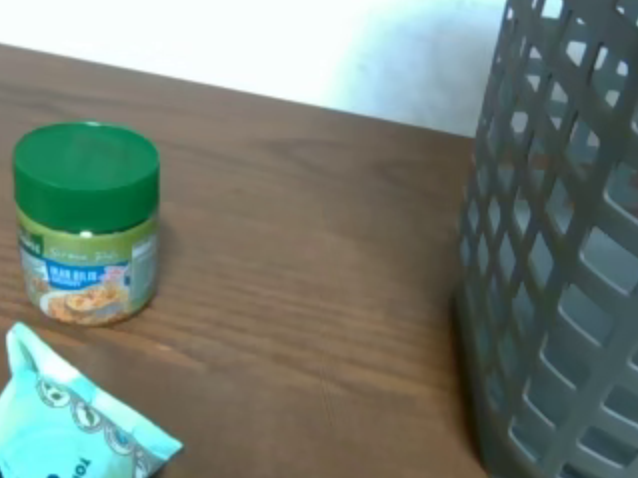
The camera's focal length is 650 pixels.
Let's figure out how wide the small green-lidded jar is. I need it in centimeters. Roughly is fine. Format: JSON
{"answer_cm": 6}

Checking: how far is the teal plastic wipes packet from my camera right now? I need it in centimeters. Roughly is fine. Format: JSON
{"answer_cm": 22}

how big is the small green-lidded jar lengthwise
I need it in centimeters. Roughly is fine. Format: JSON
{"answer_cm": 10}

